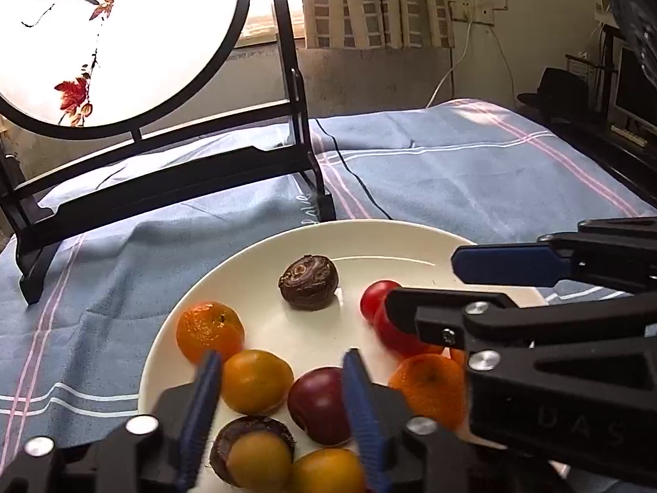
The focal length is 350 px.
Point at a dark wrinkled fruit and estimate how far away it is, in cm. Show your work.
Position in the image: (309, 281)
Edge pixels: (292, 305), (329, 259)
Apparent size = √((329 - 292)² + (305 - 259)²) = 59 px
Actual size ≈ 4.1 cm
Depth = focal length × actual size / apparent size = 350 × 4.1 / 59 = 24.3 cm
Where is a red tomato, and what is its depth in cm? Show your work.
Position in the image: (373, 296)
Edge pixels: (362, 314), (389, 280)
Apparent size = √((389 - 362)² + (314 - 280)²) = 43 px
Actual size ≈ 2.8 cm
Depth = focal length × actual size / apparent size = 350 × 2.8 / 43 = 22.8 cm
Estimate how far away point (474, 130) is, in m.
0.484
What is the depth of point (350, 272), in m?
0.264
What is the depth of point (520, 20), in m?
0.801
